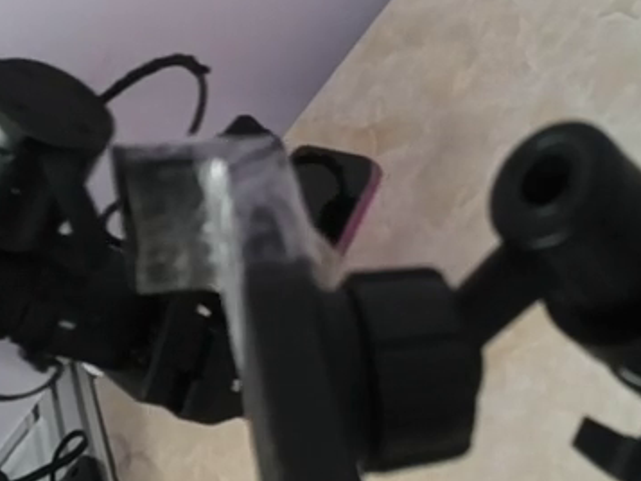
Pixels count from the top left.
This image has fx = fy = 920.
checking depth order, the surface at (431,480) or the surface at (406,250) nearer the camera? the surface at (431,480)
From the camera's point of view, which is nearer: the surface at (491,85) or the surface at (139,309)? the surface at (139,309)
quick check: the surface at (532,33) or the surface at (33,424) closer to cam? the surface at (532,33)
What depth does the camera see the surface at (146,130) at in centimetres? 68.4 centimeters
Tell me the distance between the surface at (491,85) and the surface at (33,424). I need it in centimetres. 49.6 centimeters
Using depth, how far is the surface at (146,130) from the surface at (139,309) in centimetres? 30.2 centimeters
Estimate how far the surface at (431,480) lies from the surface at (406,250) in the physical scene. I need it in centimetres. 13.9 centimeters
